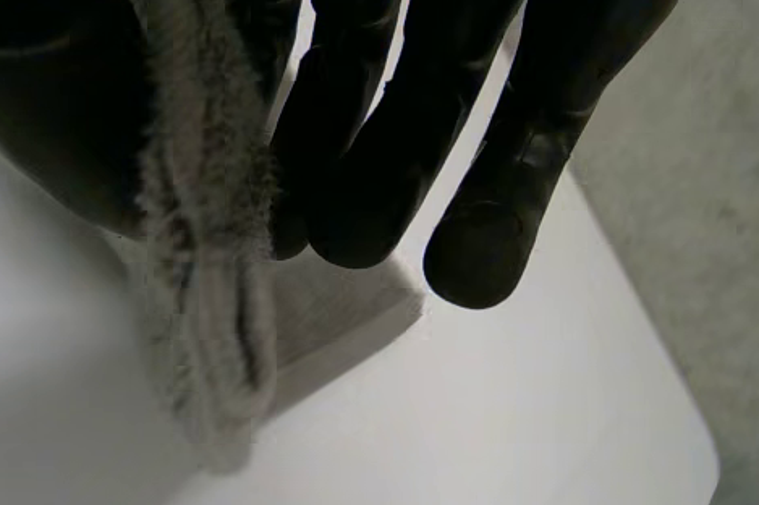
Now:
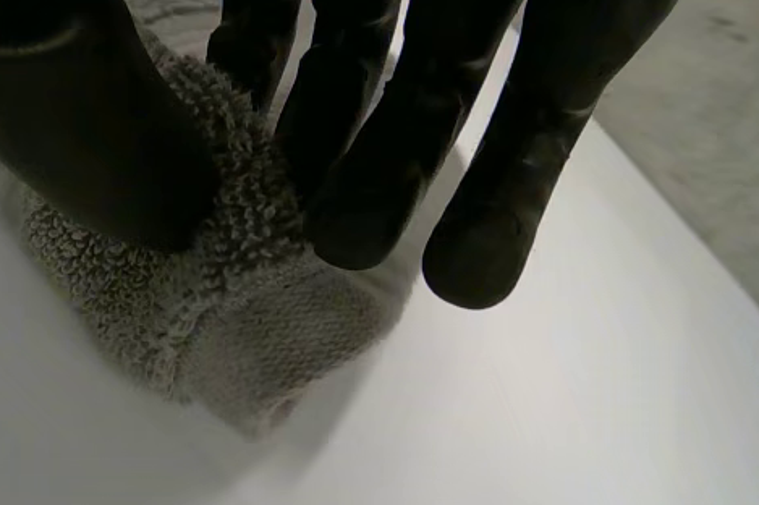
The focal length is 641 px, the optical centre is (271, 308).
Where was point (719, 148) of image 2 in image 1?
[707, 306]
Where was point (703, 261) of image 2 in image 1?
[668, 391]
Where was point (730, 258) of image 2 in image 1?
[699, 393]
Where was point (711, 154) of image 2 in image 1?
[700, 309]
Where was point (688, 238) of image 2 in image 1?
[663, 370]
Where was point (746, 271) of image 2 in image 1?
[710, 407]
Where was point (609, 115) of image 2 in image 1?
[629, 257]
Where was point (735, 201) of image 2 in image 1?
[712, 350]
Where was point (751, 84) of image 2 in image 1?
[741, 265]
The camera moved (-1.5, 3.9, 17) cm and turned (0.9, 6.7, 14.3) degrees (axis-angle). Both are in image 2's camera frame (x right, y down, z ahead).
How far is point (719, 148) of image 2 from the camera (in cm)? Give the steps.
Same point in image 1: (707, 306)
Lens distortion: small
Corrected for the turn = (707, 306) rotated by (-0.9, -6.7, -14.3) degrees = (594, 224)
Disparity in x = 594 - 719 = -125 px
Pixels from centre = 594 - 271 = 323 px
Depth = (focal length * move right - pixels from centre * move ahead) / disparity = (641 * (-1.5) - 323 * 17) / (-125) = (-961.5 - 5491) / (-125) = -6452.5 / (-125) = 51.6 cm
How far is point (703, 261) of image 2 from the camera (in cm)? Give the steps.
Same point in image 1: (668, 391)
Lens distortion: small
Corrected for the turn = (668, 391) rotated by (-0.9, -6.7, -14.3) degrees = (580, 310)
Disparity in x = 580 - 703 = -123 px
Pixels from centre = 580 - 271 = 309 px
Depth = (focal length * move right - pixels from centre * move ahead) / disparity = (641 * (-1.5) - 309 * 17) / (-123) = (-961.5 - 5253) / (-123) = -6214.5 / (-123) = 50.5 cm
